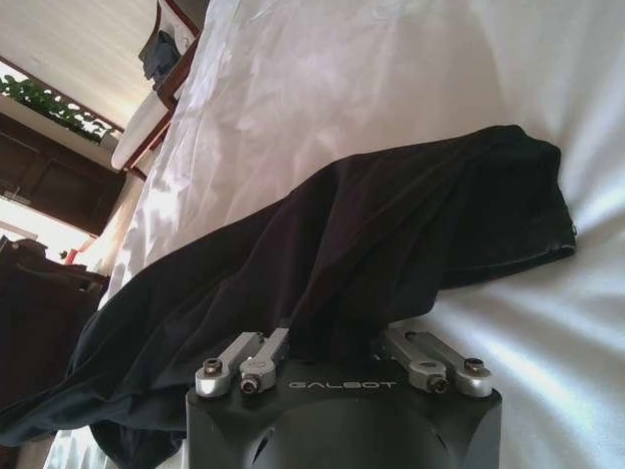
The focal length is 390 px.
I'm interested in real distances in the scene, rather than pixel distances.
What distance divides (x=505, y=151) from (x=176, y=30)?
11.003 ft

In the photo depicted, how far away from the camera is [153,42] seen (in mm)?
3176

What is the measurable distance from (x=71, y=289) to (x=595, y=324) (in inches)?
146.98

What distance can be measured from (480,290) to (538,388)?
0.046 meters

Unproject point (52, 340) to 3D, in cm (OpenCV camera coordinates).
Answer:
(-197.6, 81.0, 292.8)

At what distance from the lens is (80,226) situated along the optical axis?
436.9 centimetres

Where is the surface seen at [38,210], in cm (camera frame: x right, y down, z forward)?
(-293.7, -26.2, 413.7)

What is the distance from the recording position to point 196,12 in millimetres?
2721

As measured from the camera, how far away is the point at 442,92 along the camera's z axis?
0.875ft

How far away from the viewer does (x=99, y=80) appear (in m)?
3.803

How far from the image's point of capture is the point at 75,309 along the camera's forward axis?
3149 mm

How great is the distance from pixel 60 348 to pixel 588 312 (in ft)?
11.659

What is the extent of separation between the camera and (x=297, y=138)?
40.0cm

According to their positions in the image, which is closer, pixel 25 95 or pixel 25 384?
pixel 25 384

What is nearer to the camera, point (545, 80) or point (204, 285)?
point (545, 80)

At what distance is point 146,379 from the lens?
0.952 feet
